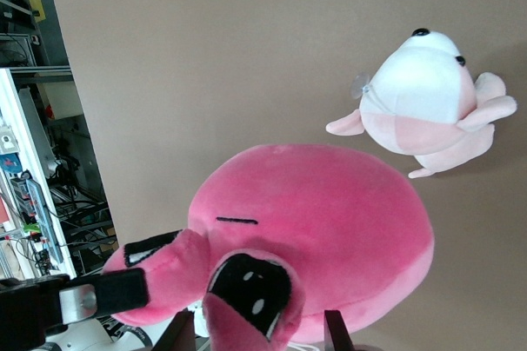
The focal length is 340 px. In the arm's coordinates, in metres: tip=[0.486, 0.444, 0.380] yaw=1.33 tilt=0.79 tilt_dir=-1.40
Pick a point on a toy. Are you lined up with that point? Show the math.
Toy: pixel (348, 218)
Going straight down, the gripper lands at: (258, 324)
Offset right in the picture ≈ 0.008 m
Offset up in the picture ≈ 0.037 m
Picture right, in the arm's axes = (cos(yaw), sin(yaw)) = (cos(1.33), sin(1.33)) = (0.238, 0.971)
Picture up, in the arm's axes = (-sin(yaw), cos(yaw)) = (-0.971, 0.238)
Move = offset right × picture right + offset up × picture up = 0.008 × (0.238, 0.971) + 0.037 × (-0.971, 0.238) = (-0.034, 0.017) m
Goal = tip + move = (0.486, 0.444) + (-0.034, 0.017) = (0.452, 0.461) m
Distance to move = √((-0.034)² + 0.017²) = 0.038 m
Lined up (within 0.02 m)? 0.038 ≥ 0.02, so no
